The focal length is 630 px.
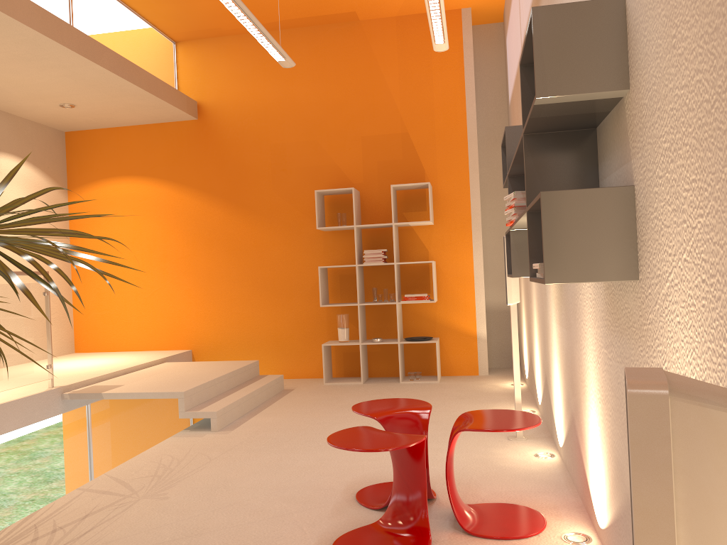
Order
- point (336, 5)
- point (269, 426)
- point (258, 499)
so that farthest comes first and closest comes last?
1. point (336, 5)
2. point (269, 426)
3. point (258, 499)

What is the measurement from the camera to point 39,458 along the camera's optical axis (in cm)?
466

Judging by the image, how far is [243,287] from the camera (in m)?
7.02

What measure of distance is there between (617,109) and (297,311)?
17.4 feet

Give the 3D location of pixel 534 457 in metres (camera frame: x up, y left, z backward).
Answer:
(-1.08, -1.00, -3.66)

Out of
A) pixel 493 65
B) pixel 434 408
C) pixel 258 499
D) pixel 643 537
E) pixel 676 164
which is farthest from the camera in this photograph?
pixel 493 65

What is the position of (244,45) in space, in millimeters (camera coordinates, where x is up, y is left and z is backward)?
(2533, 1324, -7010)

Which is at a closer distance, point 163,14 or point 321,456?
point 321,456

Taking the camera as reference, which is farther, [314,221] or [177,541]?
[314,221]

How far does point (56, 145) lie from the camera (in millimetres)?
7233

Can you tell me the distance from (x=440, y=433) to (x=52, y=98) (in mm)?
4844

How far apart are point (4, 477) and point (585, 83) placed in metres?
4.44

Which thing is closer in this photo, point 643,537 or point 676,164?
point 643,537

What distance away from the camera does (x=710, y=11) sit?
3.79 feet

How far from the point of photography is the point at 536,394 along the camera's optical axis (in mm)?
5036

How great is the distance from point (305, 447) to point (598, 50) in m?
3.11

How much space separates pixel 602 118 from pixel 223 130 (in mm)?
5613

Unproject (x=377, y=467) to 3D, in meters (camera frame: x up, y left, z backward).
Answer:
(-1.12, -0.08, -3.61)

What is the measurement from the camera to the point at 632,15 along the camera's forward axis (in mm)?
1677

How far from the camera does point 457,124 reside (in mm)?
6611

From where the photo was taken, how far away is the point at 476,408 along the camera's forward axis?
503 cm

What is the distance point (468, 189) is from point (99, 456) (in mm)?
4334

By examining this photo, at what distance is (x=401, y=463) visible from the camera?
2.72m
